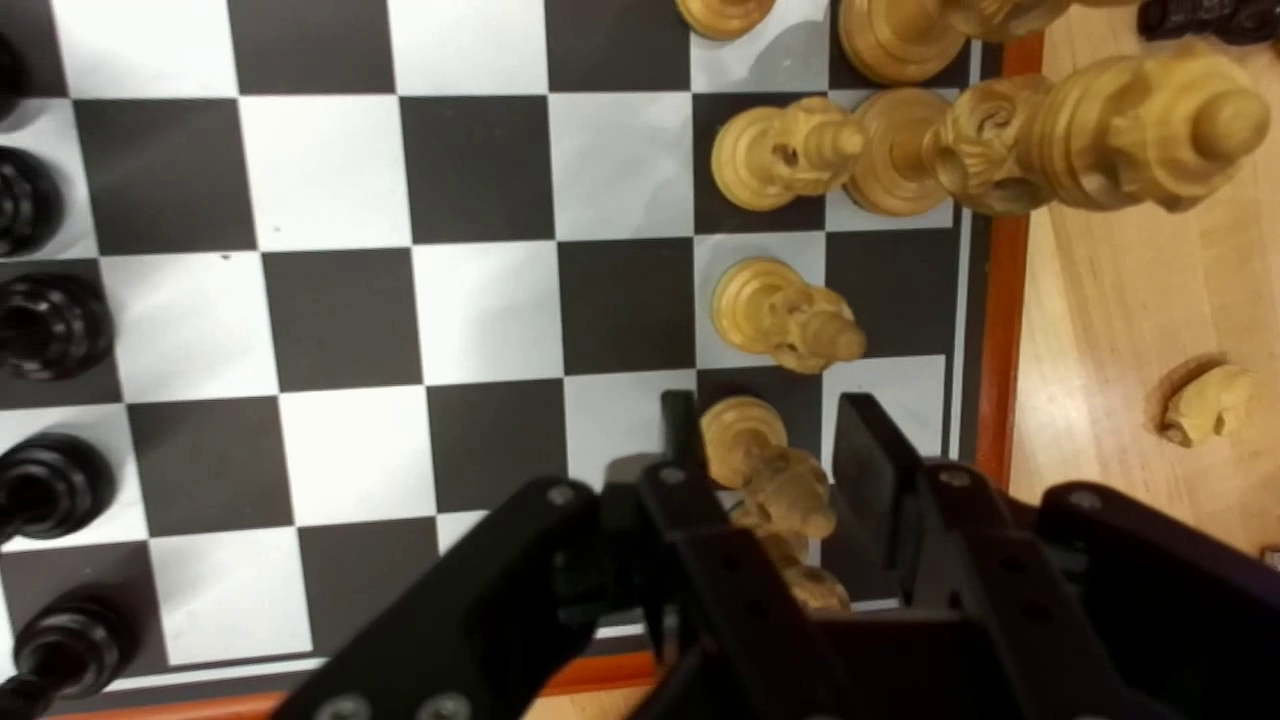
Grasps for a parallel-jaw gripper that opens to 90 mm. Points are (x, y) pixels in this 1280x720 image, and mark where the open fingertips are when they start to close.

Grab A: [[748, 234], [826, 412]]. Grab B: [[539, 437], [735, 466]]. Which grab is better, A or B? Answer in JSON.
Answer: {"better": "A", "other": "misses"}

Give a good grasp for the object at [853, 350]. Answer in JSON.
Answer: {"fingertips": [[684, 301], [891, 341]]}

